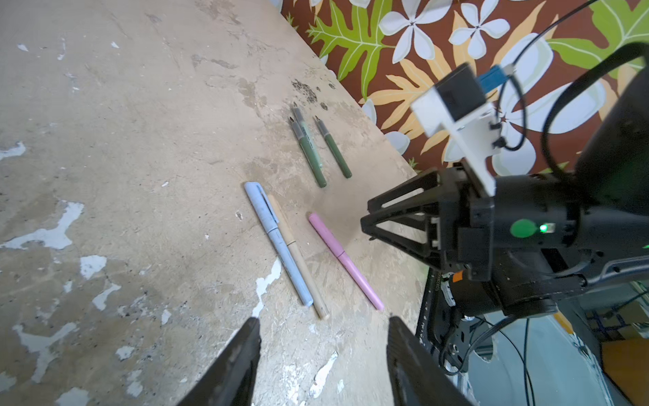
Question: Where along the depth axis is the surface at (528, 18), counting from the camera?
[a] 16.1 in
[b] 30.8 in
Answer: a

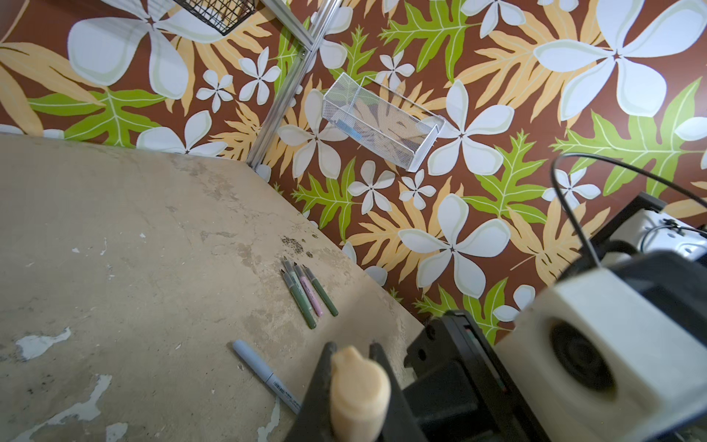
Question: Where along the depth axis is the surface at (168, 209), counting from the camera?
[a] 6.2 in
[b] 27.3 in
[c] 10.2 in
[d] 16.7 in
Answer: d

